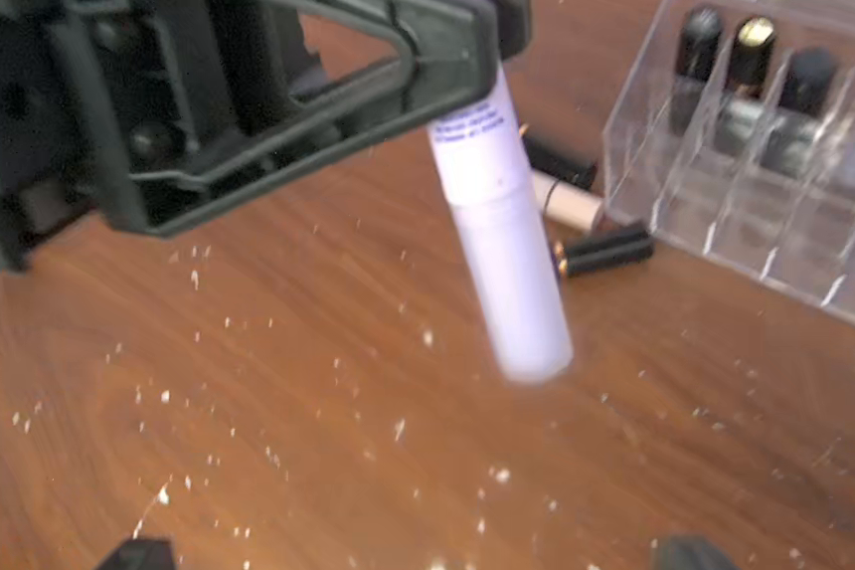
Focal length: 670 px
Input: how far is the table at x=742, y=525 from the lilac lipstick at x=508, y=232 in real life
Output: approx. 256 millimetres
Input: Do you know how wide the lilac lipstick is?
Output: approx. 18 millimetres
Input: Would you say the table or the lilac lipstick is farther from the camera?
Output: the table
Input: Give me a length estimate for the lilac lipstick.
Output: approx. 61 millimetres
